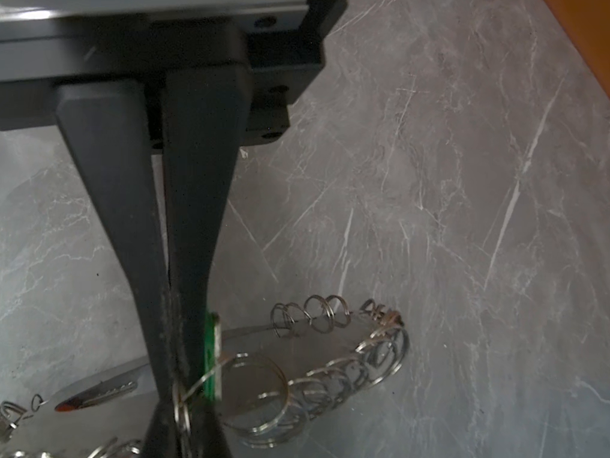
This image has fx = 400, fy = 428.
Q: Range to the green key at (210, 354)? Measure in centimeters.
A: Depth: 11.0 cm.
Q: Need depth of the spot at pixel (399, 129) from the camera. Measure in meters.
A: 0.398 m from the camera.
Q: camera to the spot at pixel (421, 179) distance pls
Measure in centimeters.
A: That's 38.3 cm.
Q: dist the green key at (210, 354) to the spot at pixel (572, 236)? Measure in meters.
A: Just about 0.423 m.
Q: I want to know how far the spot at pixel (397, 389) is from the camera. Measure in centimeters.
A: 29.0 cm.
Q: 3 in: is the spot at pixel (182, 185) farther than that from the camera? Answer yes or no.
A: Yes.
